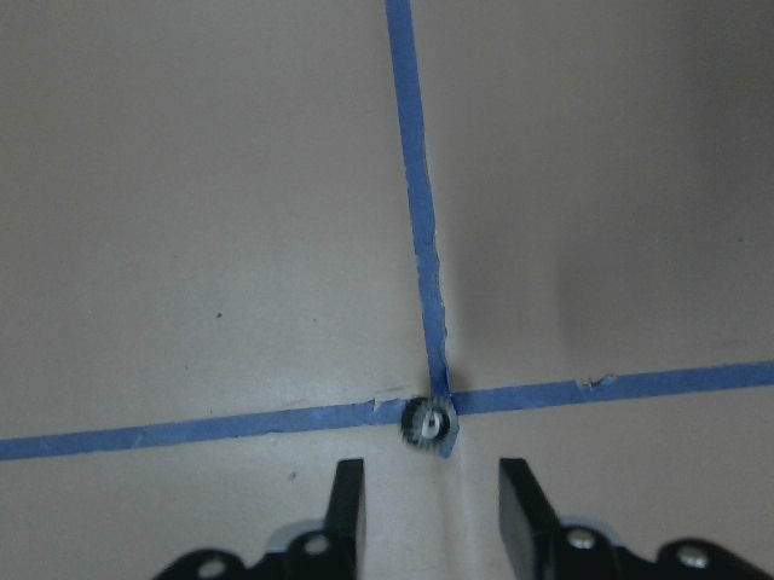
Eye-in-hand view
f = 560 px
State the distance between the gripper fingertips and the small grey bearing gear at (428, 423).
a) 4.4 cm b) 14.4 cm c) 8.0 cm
c

